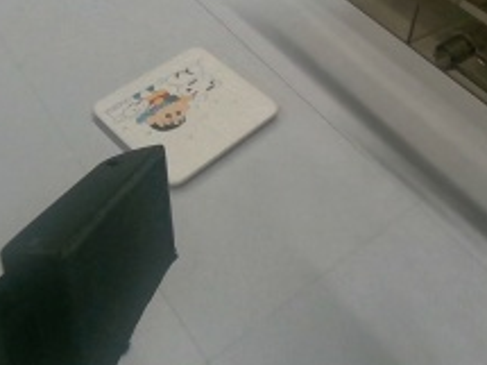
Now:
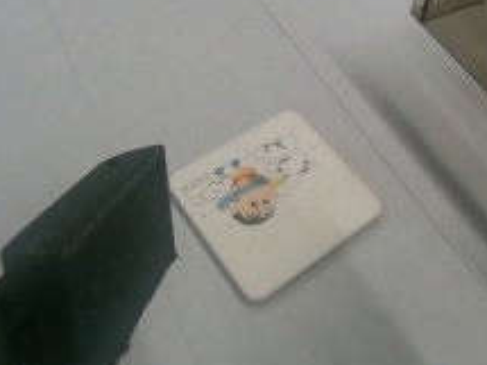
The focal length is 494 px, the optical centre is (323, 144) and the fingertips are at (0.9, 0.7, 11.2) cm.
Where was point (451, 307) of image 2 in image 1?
[340, 174]
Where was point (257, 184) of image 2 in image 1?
[170, 101]
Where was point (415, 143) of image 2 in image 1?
[305, 63]
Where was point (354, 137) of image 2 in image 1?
[253, 62]
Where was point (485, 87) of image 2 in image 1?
[367, 12]
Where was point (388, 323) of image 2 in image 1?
[288, 190]
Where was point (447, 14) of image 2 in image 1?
out of view
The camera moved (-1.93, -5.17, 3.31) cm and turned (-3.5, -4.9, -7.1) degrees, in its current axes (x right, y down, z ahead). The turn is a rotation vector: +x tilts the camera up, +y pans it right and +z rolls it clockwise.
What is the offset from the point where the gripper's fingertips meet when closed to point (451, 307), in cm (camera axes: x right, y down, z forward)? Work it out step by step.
Same point in image 1: (340, 174)
Lens distortion: small
Without the rotation = (340, 174) rotated by (3.5, 4.9, 7.1) degrees = (380, 148)
Parallax in y = 148 − 307 = -159 px
Pixels from centre = 148 − 144 = 4 px
Depth = (focal length × move down − pixels from centre × move ahead) ÷ parallax = (494 × (-5.17) − 4 × 3.31) ÷ (-159) = (-2553.98 − 13.24) ÷ (-159) = -2567.22 ÷ (-159) = 16.1 cm
Right of the camera = (x − centre x) × depth ÷ focal length = (451 − 323) × 16.1 ÷ 494 = 4.2 cm
Down from the camera = (y − centre y) × depth ÷ focal length = (307 − 144) × 16.1 ÷ 494 = 5.3 cm
From the fingertips = (right, down, depth) − fingertips = (4.2, 5.3, 16.1) − (0.9, 0.7, 11.2) = (3.3, 4.6, 4.9) cm
Would closing now pinch that exact spot? no
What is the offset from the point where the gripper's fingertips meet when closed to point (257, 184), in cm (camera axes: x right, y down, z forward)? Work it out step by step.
Same point in image 1: (170, 101)
Lens distortion: small
Without the rotation = (170, 101) rotated by (3.5, 4.9, 7.1) degrees = (222, 56)
Parallax in y = 56 − 184 = -128 px
Pixels from centre = 56 − 144 = -88 px
Depth = (focal length × move down − pixels from centre × move ahead) ÷ parallax = (494 × (-5.17) − (-88) × 3.31) ÷ (-128) = (-2553.98 − (-291.28)) ÷ (-128) = -2262.7 ÷ (-128) = 17.7 cm
Right of the camera = (x − centre x) × depth ÷ focal length = (257 − 323) × 17.7 ÷ 494 = -2.4 cm
Down from the camera = (y − centre y) × depth ÷ focal length = (184 − 144) × 17.7 ÷ 494 = 1.4 cm
From the fingertips = (right, down, depth) − fingertips = (-2.4, 1.4, 17.7) − (0.9, 0.7, 11.2) = (-3.3, 0.7, 6.5) cm
Would closing now pinch that exact spot? no
